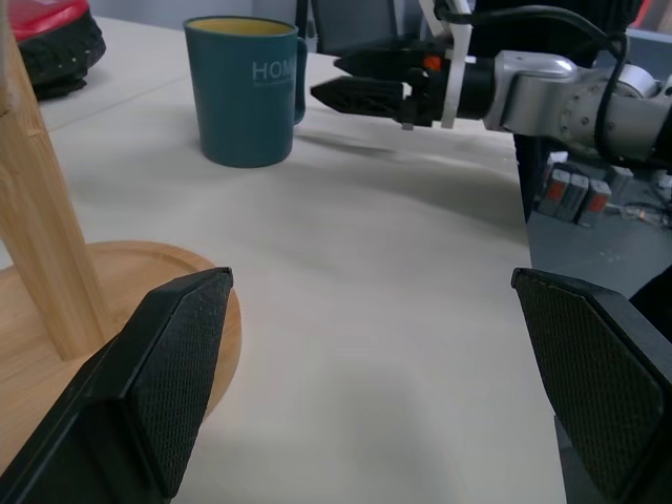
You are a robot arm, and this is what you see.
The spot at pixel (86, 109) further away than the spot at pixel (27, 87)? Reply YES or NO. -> YES
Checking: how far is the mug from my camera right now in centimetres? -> Depth: 28.3 cm.
